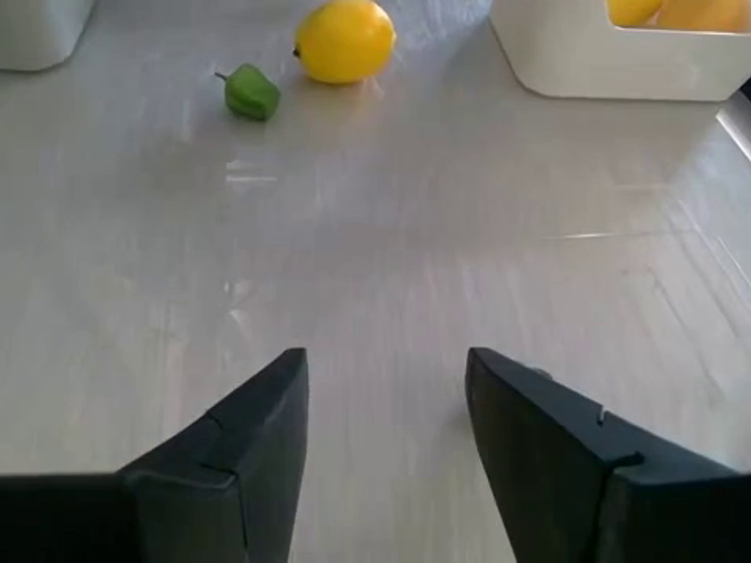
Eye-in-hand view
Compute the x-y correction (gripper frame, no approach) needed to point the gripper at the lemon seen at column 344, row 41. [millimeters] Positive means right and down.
-14, -85
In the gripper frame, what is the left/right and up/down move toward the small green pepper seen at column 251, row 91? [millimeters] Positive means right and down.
-71, -56
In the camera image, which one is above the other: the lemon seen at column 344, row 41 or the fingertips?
the lemon seen at column 344, row 41
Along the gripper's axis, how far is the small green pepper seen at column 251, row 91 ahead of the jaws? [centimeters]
23.3
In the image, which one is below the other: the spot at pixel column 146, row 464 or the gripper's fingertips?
the spot at pixel column 146, row 464
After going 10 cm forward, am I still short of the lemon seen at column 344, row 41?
yes
